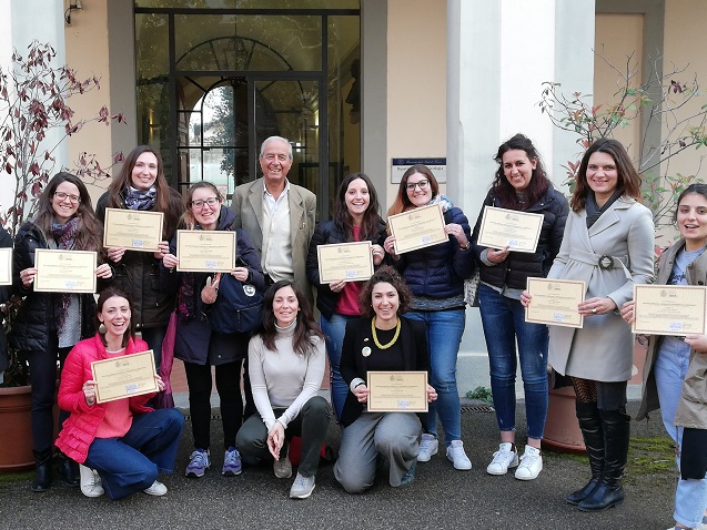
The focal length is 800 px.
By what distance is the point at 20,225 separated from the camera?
4.85 metres

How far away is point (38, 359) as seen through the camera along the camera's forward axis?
14.6ft

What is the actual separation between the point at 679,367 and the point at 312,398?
1911mm

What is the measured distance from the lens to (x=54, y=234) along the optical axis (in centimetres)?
445

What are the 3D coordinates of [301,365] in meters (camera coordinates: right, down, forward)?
(-0.31, 0.58, 4.64)

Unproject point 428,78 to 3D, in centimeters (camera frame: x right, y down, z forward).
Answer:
(83, -208, 907)

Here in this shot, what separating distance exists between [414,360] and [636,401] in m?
2.60

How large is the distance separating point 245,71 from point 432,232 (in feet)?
17.0

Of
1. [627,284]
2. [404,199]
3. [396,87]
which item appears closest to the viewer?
[627,284]

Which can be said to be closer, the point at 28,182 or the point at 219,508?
the point at 219,508

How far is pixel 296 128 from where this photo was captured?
30.8ft

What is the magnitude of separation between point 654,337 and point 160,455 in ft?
8.97

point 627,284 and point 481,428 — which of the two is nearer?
point 627,284

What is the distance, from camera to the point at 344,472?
4.49m

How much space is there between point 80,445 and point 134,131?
517 centimetres

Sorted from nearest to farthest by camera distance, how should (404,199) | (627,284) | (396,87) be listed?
(627,284)
(404,199)
(396,87)

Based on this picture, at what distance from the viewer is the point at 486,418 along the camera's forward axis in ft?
19.8

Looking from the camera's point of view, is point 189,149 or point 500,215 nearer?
point 500,215

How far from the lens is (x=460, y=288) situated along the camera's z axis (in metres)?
5.01

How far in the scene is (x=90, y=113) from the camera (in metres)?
8.55

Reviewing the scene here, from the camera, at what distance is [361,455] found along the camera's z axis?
4502 millimetres

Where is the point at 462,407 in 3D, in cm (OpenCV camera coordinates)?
(84, 111, 632)

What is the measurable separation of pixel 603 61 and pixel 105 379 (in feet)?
24.1
